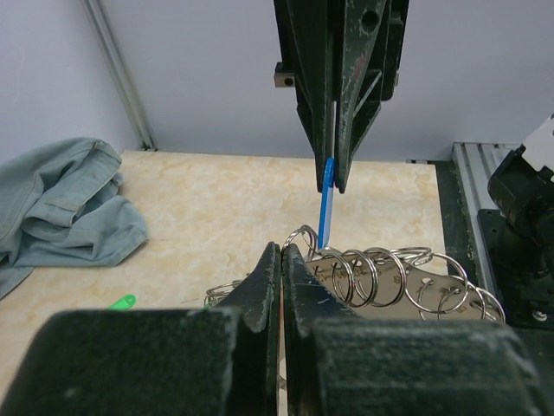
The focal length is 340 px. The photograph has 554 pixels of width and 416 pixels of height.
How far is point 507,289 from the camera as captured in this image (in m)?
0.400

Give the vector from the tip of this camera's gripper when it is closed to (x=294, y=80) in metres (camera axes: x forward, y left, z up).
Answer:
(0.047, -0.007, 0.094)

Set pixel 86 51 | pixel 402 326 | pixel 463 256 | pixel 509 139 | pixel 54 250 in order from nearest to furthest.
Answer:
pixel 402 326 → pixel 463 256 → pixel 54 250 → pixel 509 139 → pixel 86 51

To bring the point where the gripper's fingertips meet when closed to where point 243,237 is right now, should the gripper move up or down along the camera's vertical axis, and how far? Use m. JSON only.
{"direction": "down", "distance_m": 0.026}

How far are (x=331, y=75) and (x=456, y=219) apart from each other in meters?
0.462

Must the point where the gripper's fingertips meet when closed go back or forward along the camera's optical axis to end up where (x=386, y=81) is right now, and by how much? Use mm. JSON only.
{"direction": "forward", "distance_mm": 52}

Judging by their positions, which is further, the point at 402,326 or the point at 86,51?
the point at 86,51

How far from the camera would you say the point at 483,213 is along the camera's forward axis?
20.03 inches

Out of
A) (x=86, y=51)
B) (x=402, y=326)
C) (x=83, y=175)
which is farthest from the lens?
(x=86, y=51)

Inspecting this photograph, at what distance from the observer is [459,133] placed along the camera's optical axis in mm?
670

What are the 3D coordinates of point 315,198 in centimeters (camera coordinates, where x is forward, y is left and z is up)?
(60.0, -6.0, 1.9)

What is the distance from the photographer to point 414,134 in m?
0.694

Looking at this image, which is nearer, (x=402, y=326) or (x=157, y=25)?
(x=402, y=326)

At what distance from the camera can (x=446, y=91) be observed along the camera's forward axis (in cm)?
62.6

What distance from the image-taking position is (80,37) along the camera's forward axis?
0.684 m

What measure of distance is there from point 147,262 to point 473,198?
53.6 cm

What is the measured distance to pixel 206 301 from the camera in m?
0.452

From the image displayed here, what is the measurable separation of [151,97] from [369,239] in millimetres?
613

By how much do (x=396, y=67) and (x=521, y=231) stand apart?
0.914 ft

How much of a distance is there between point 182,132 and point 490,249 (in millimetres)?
701

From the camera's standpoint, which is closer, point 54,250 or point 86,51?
point 54,250

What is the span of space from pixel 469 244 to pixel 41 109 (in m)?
0.770

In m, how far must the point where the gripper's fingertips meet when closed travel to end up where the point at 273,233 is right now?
0.393

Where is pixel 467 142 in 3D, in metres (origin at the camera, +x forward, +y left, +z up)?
(0.678, -0.375, 0.133)

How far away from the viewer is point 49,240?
1.776 ft

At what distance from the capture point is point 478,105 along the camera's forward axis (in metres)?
0.629

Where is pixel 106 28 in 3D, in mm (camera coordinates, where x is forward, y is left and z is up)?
(706, 371, 381)
